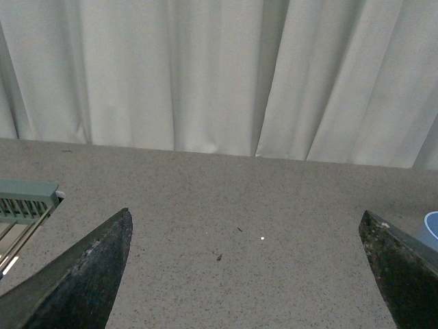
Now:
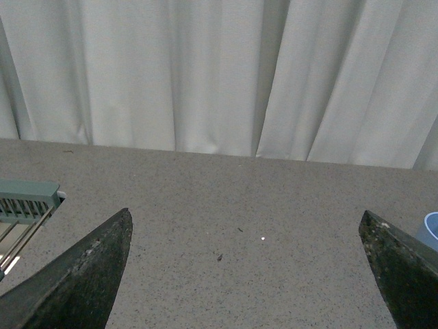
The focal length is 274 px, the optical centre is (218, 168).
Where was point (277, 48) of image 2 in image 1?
[276, 47]
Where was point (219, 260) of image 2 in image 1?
[218, 260]
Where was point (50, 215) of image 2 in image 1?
[49, 215]
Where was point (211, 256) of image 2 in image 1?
[210, 256]
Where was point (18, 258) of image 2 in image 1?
[17, 258]
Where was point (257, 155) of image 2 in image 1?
[257, 154]
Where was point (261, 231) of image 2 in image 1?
[260, 231]
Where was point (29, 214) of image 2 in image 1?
[27, 214]
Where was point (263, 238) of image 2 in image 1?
[262, 237]
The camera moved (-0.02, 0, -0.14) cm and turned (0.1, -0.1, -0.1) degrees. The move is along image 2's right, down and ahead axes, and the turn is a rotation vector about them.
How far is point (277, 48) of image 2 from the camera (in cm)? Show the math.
In image 1: (276, 47)
Lens distortion: small
Corrected for the turn = (276, 47) rotated by (-0.1, 0.1, 0.1) degrees = (277, 48)
Shift in x = 277 − 277 = 0 px, too small to triangulate
Estimated depth ≈ 56.2 cm
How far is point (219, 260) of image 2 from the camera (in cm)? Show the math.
In image 1: (218, 260)
Lens distortion: small
Corrected for the turn = (218, 260) rotated by (-0.1, 0.1, 0.1) degrees = (218, 261)
Shift in x = 218 − 219 = -1 px, too small to triangulate
Estimated depth ≈ 41.5 cm
